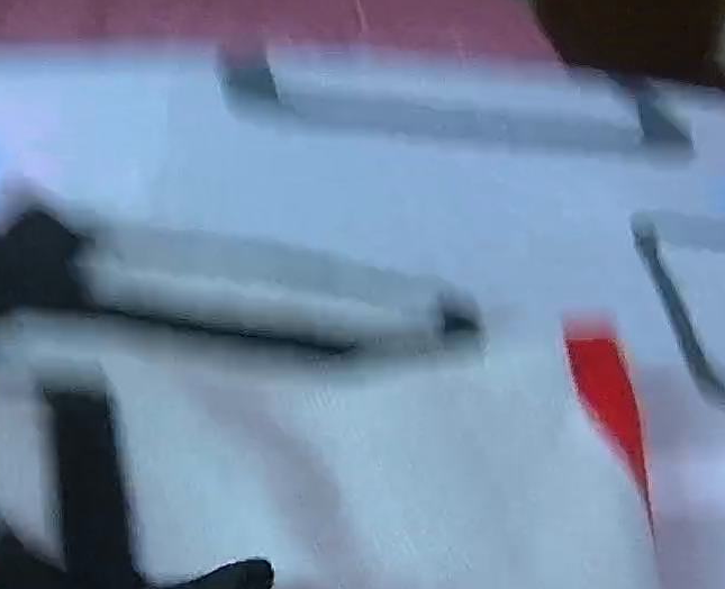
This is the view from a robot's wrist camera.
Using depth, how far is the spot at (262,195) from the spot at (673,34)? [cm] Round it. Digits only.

308

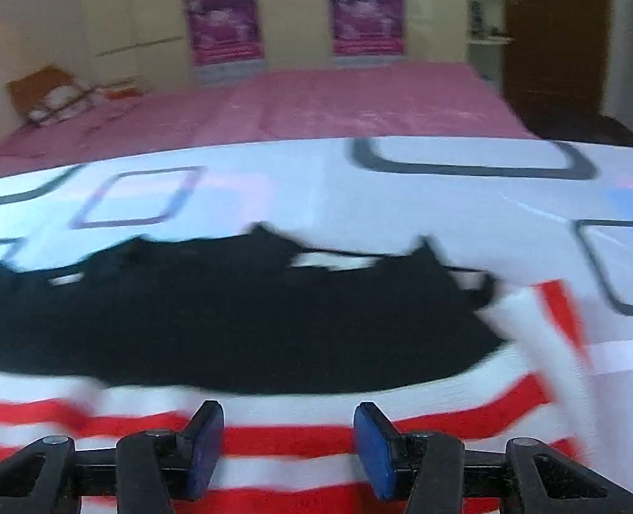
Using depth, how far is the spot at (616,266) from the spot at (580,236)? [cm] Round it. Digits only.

4

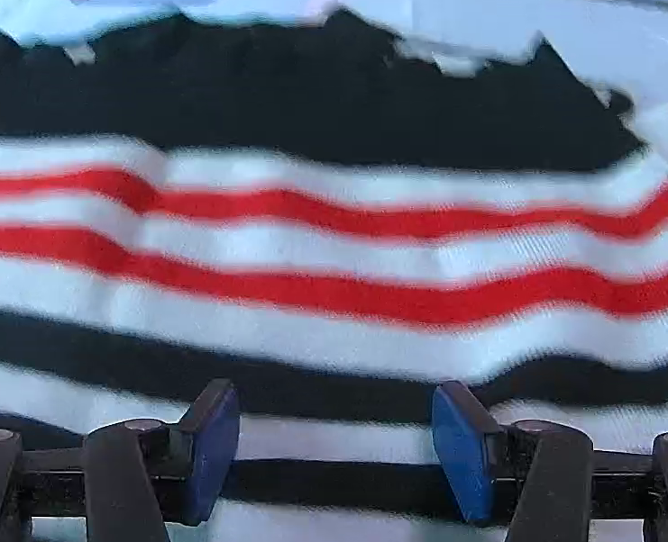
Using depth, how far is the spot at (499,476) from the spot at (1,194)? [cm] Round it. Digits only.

20

